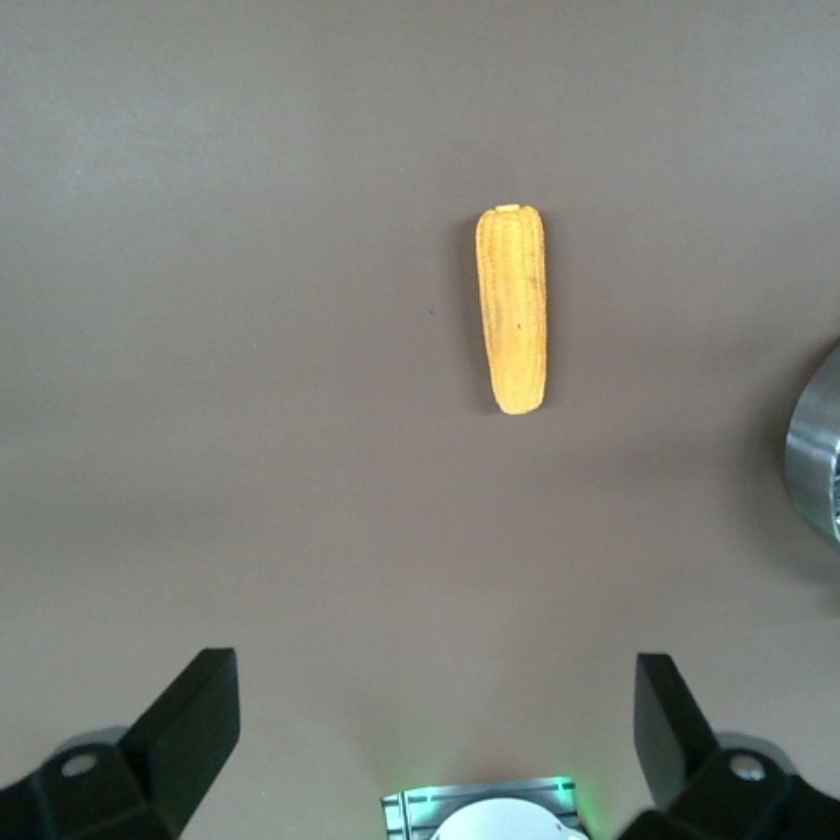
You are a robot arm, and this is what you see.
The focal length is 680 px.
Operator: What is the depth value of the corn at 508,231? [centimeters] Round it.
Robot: about 48 centimeters
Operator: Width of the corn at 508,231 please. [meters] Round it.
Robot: about 0.05 meters
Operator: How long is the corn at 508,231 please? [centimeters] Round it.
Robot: about 15 centimeters
